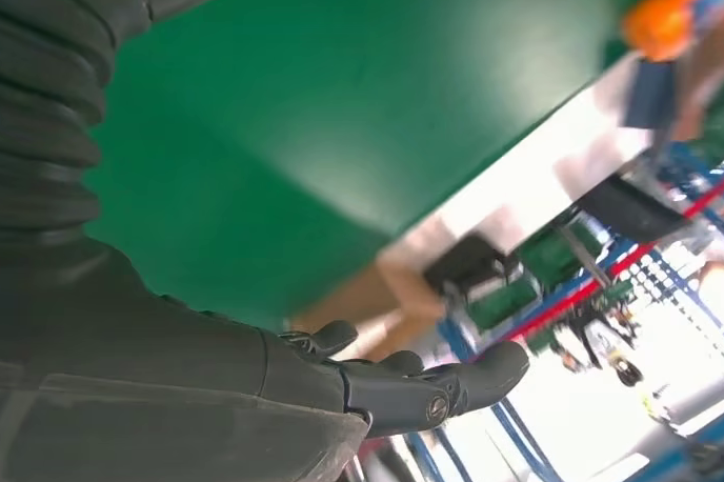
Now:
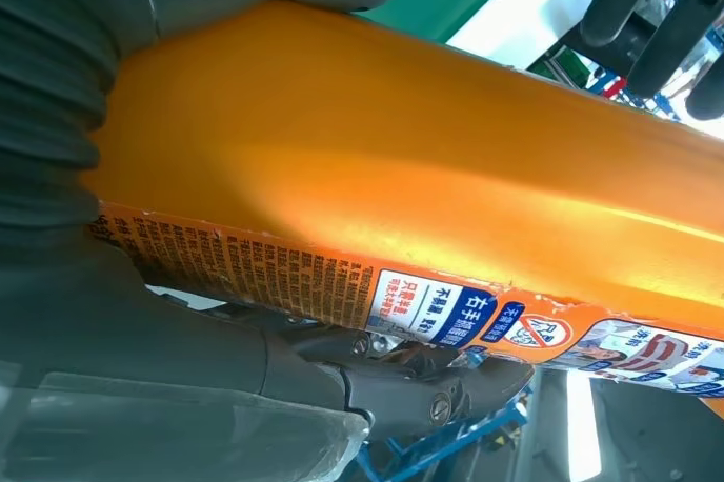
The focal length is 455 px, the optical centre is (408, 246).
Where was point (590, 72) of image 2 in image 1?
[603, 245]
